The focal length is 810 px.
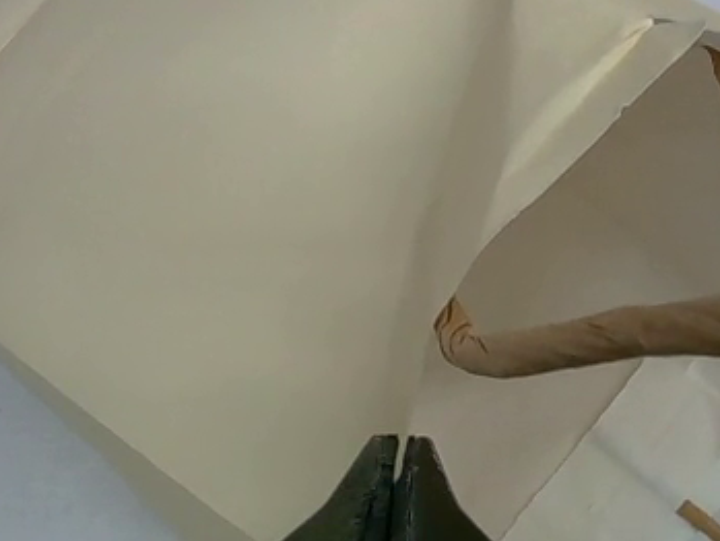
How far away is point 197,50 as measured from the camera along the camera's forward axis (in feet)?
0.800

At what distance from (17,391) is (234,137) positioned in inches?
7.11

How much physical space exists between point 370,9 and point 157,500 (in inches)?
8.33

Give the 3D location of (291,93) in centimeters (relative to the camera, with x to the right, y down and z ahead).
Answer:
(-1.8, -4.7, 22.4)

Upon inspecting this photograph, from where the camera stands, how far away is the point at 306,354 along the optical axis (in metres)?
0.215

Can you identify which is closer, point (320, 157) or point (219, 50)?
point (320, 157)

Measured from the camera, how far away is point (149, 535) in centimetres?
33.0

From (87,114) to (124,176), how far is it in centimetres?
2.7

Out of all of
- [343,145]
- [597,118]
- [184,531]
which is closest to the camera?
[597,118]

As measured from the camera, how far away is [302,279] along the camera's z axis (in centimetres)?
21.6

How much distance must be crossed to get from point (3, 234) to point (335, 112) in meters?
0.114

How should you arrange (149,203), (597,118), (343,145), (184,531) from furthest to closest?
1. (184,531)
2. (149,203)
3. (343,145)
4. (597,118)

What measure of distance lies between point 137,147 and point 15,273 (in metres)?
0.055

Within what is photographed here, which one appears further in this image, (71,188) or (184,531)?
(184,531)

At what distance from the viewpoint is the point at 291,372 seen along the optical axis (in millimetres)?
217

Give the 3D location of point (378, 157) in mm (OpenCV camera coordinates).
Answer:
(5, -29, 210)

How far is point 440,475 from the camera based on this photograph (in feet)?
0.394

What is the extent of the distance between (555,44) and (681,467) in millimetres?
234

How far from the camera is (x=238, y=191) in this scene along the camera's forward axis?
227 millimetres

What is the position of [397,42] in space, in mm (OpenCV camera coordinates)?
(10, -59, 211)

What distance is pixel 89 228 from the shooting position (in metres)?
0.246

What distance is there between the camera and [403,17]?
0.212 meters
